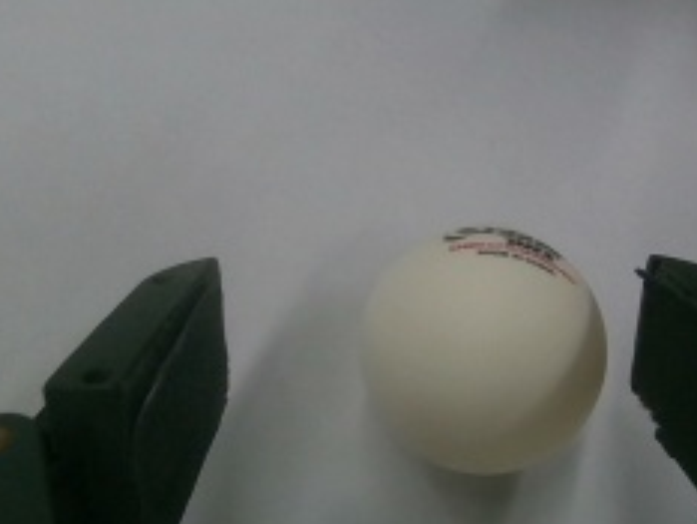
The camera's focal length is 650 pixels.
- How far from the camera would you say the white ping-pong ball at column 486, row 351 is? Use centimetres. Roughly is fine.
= 10
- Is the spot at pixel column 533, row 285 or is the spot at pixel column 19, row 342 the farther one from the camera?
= spot at pixel column 19, row 342
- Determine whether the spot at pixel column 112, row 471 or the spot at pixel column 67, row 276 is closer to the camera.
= spot at pixel column 112, row 471
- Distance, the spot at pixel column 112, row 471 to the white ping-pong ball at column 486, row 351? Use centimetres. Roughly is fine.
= 5
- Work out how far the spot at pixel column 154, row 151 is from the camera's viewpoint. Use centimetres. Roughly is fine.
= 15
